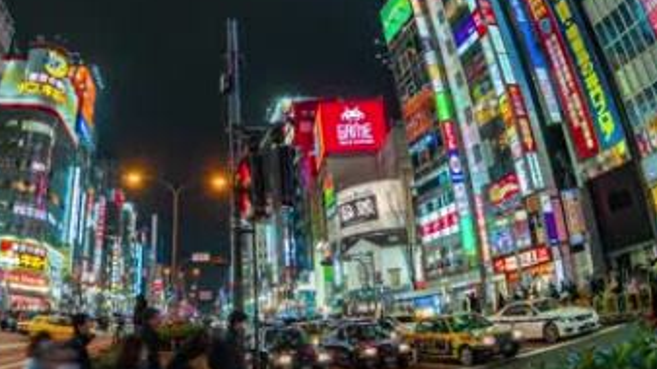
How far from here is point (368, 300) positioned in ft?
254

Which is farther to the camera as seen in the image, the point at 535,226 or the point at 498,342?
the point at 535,226

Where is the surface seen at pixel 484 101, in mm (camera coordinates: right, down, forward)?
(13819, -7873, 57926)

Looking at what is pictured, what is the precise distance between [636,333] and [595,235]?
143 feet

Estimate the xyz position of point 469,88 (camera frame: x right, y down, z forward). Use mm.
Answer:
(13090, -9636, 60692)

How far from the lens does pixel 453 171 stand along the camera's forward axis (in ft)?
194

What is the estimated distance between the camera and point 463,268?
60.8 metres

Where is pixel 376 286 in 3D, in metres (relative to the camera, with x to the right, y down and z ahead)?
(5.10, 12.58, 75.33)

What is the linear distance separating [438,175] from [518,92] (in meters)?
19.7

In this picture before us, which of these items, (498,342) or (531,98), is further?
(531,98)

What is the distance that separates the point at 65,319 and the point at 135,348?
28858mm

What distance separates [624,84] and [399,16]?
42.1 meters

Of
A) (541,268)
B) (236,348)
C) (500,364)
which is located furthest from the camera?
(541,268)

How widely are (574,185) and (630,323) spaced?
2158 centimetres

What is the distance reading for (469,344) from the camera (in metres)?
20.3

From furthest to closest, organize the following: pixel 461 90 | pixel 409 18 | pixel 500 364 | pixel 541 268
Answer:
pixel 409 18 → pixel 461 90 → pixel 541 268 → pixel 500 364

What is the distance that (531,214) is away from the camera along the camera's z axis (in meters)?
49.0

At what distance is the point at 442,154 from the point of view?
67194mm

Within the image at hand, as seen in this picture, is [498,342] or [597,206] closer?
[498,342]

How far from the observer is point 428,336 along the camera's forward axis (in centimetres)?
2246

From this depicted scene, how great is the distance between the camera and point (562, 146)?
47776 millimetres

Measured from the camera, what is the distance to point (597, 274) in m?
42.5

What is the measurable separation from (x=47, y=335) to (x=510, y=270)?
50.5 m
